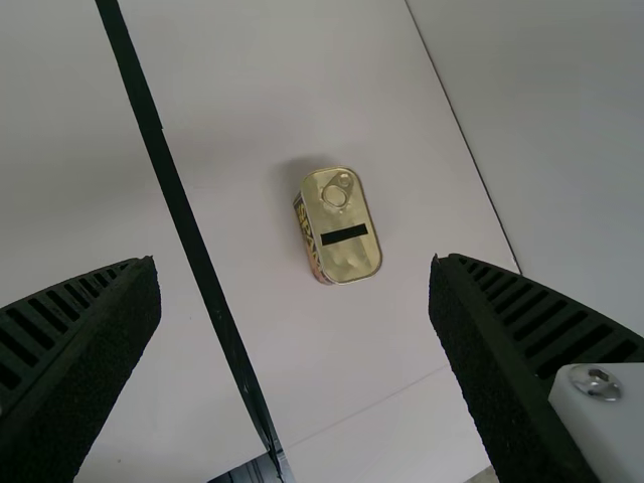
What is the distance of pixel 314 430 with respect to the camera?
13.97 inches

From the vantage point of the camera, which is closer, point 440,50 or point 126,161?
point 126,161

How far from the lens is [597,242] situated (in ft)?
1.124

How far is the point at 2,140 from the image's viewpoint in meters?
0.331

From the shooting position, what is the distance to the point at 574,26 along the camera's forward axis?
300 millimetres

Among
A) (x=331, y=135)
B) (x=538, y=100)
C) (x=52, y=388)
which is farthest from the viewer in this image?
(x=331, y=135)

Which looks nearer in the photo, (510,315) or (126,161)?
(510,315)

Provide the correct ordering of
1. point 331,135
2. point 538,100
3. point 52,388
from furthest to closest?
point 331,135 → point 538,100 → point 52,388

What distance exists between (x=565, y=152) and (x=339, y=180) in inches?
7.81

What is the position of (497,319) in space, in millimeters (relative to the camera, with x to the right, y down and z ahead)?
(37, 17, 84)

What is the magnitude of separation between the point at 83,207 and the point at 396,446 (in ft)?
1.168

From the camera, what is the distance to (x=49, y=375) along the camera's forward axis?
0.225ft

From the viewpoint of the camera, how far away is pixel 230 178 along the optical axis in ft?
1.223

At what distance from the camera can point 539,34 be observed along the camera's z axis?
12.88 inches

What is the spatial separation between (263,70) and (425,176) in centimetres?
20.0

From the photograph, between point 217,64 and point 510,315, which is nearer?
point 510,315

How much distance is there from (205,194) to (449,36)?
30.3 cm

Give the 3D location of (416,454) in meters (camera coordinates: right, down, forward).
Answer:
(0.089, 0.203, 0.373)

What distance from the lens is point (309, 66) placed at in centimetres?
41.0

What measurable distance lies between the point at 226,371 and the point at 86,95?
0.278m

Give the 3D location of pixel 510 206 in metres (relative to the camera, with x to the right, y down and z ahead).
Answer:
(0.200, -0.036, 0.419)

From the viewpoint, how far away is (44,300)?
0.087m

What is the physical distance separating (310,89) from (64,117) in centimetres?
22.9
